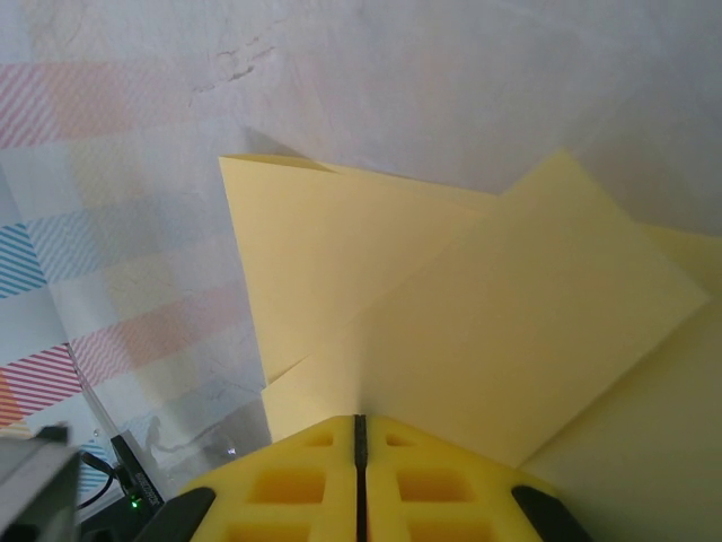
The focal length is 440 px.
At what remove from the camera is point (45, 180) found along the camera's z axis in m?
0.29

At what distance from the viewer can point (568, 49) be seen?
0.142 feet

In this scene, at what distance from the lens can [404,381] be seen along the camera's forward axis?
0.259 feet

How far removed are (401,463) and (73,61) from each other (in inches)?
7.03

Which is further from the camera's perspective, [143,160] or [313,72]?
[143,160]

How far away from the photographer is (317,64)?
0.228 feet

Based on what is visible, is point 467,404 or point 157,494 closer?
point 467,404

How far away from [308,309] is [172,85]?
0.07 metres

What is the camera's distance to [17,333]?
56.2 cm

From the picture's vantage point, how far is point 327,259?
8.4 cm

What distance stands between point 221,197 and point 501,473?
8.5 cm

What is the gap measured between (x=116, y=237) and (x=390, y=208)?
0.571 ft

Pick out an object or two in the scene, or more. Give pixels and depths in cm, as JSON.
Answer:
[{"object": "paper", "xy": [451, 294], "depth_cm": 6.5}]

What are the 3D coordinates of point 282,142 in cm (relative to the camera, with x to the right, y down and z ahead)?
(-1.4, -2.4, 8.3)

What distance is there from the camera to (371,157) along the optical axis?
0.07m

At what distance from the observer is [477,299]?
0.06 m

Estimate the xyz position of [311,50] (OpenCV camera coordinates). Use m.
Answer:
(-0.007, -0.035, 0.069)

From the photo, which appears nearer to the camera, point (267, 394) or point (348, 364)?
point (348, 364)
